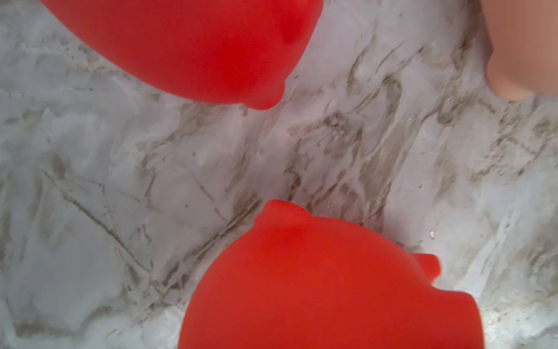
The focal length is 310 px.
Q: For this image, determine the depth of the surface at (128, 313). Give it in cm. Digits only.
A: 20.4
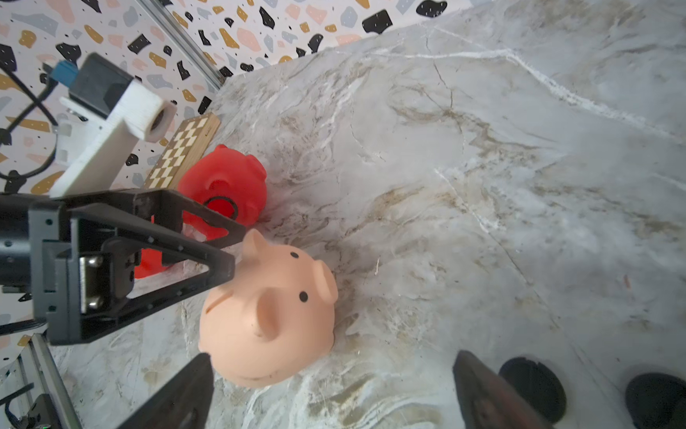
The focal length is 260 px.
Q: For this image, determine the depth of the surface at (78, 230). Give it in cm. Digits only.
A: 12.4
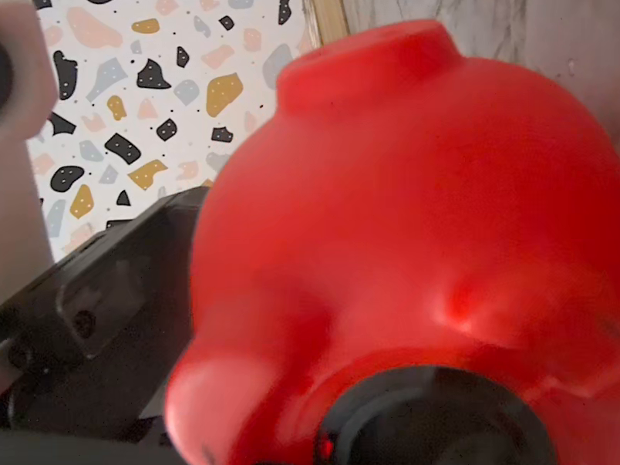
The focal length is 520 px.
Q: For this image, determine the depth of the surface at (510, 329). Give it in cm. Digits only.
A: 7.3
